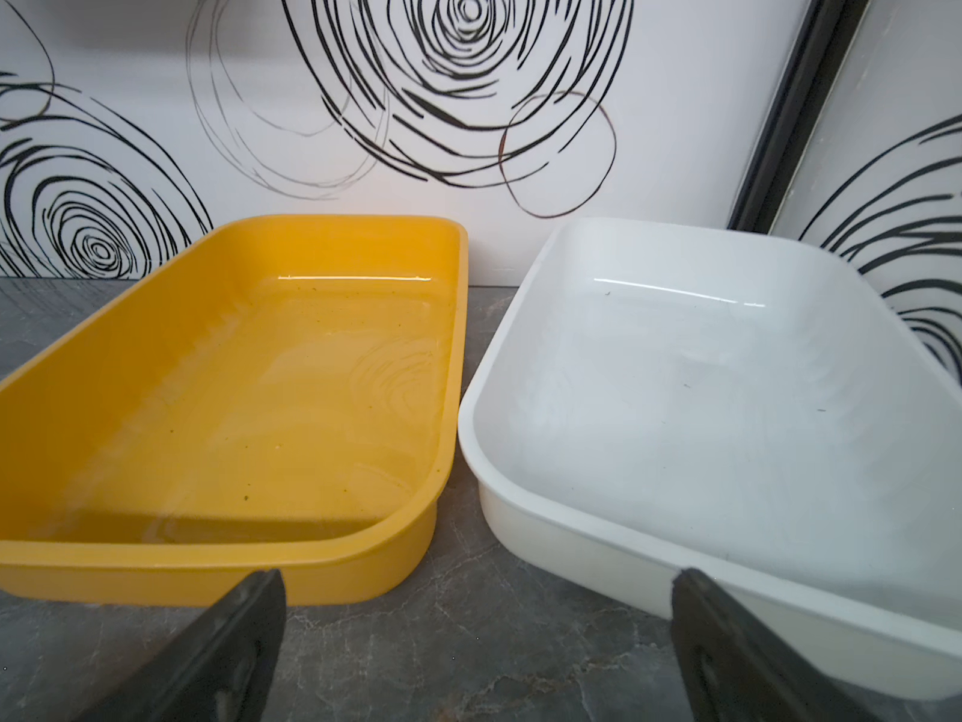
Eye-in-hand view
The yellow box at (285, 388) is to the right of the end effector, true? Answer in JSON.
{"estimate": false}
